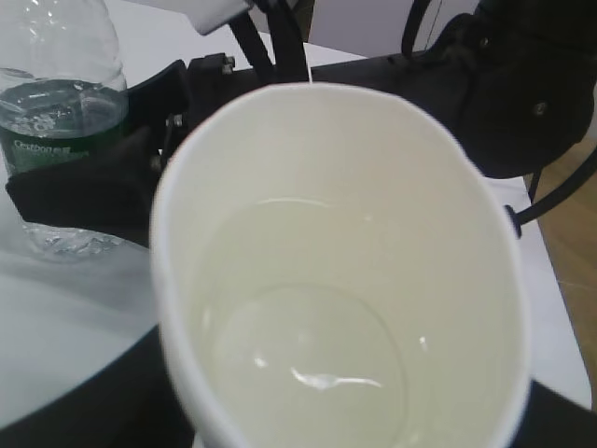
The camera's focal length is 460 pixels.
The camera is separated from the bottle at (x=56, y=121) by 0.193 meters.
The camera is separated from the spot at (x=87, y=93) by 0.195 meters.
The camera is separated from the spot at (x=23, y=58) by 0.178 meters.
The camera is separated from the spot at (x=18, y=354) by 0.197 meters.
